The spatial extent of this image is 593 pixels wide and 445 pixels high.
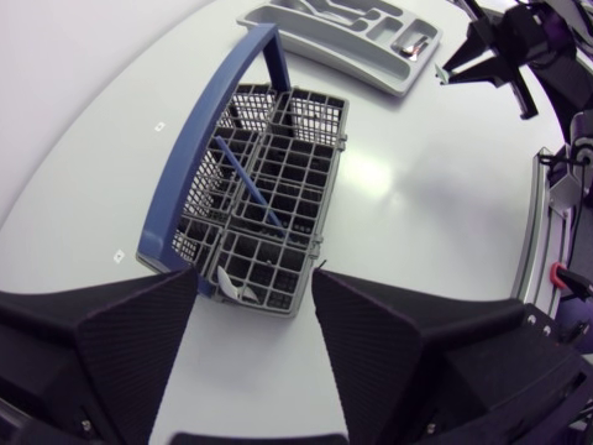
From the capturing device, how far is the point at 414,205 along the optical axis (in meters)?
0.351

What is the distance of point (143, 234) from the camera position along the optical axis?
0.428 feet

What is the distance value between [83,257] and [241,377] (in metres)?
0.305

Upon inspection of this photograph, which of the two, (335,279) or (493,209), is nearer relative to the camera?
(335,279)

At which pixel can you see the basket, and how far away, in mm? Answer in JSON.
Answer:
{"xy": [271, 172], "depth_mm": 252}

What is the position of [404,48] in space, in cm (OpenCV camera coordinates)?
(23.1, -33.9, 45.6)

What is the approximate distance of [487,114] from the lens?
0.401 m

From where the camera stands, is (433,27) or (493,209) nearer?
(493,209)

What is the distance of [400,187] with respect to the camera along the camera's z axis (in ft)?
1.186

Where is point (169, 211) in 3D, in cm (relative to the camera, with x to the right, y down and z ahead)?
(-6.4, -0.5, 13.1)

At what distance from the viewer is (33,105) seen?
1.165 ft

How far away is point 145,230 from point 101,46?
0.621 meters

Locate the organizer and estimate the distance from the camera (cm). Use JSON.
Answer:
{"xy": [351, 33], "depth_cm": 42.0}

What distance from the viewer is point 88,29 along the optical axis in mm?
373

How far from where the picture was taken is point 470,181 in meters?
0.359

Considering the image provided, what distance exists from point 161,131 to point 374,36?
448mm

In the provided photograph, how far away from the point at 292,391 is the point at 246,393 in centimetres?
5.3

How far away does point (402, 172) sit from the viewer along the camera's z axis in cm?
36.9

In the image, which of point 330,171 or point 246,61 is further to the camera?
point 330,171
